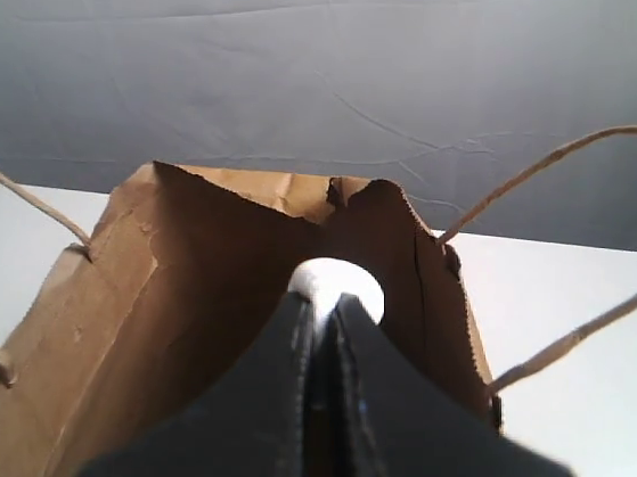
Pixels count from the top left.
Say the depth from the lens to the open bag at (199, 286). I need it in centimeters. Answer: 37.2cm
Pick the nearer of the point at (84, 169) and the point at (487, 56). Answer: the point at (487, 56)
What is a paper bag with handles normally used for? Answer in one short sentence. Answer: It is normally used for carrying things such as shopping.
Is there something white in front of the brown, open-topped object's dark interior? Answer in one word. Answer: Yes
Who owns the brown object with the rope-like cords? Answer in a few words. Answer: Can't tell from the photo.
